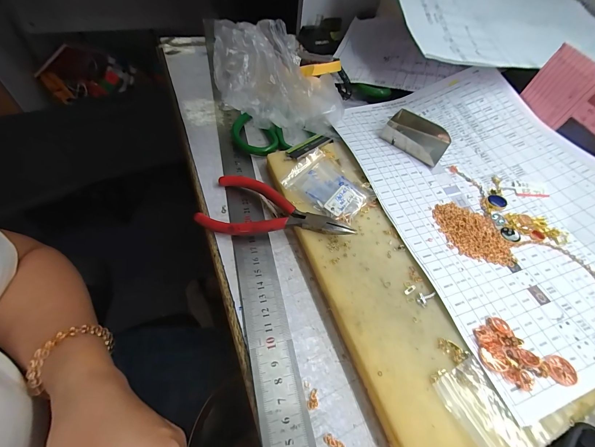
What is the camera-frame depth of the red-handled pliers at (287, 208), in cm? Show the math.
Opposite edges: (195, 221), (337, 221)
Physical size across the line of sight ≈ 11.8 cm
Size in pixels = 337 − 195 = 142 px
Focal length ≈ 270 px
Depth = focal length × physical size / size in pixels = 270 × 11.8 / 142 = 22.4 cm
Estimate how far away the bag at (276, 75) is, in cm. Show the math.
Opposite edges: (224, 19), (327, 135)
Physical size across the line of sight ≈ 14.9 cm
Size in pixels = √((327 − 224)² + (135 − 19)²) = 155 px
Depth = focal length × physical size / size in pixels = 270 × 14.9 / 155 = 26.0 cm
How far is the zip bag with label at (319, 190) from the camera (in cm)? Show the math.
Opposite edges: (296, 162), (356, 215)
Physical size across the line of sight ≈ 6.8 cm
Size in pixels = √((356 − 296)² + (215 − 162)²) = 80 px
Depth = focal length × physical size / size in pixels = 270 × 6.8 / 80 = 22.9 cm
